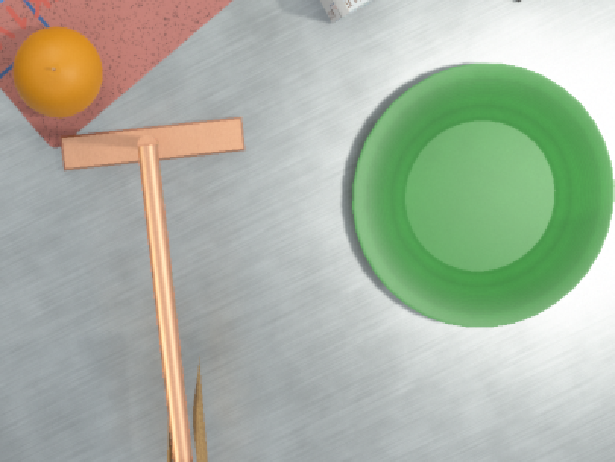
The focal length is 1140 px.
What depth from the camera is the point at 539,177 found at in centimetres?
104.6

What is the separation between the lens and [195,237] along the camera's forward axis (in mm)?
1015

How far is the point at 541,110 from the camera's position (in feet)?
3.391

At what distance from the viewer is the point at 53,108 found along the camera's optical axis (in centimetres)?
93.4

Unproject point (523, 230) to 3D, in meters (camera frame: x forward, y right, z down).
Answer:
(1.048, 0.192, 0.000)

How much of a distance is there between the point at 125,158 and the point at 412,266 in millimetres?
272

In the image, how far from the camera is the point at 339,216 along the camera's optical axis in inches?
40.55

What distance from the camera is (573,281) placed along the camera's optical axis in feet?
3.428

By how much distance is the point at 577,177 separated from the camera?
1044 millimetres

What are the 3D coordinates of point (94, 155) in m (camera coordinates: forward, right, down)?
(0.985, -0.185, -0.066)

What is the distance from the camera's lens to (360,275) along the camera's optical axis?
3.401 ft

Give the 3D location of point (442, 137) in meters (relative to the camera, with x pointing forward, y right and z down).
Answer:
(1.032, 0.119, -0.082)

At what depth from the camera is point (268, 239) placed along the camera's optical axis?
1023mm

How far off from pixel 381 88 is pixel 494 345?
25.4 centimetres
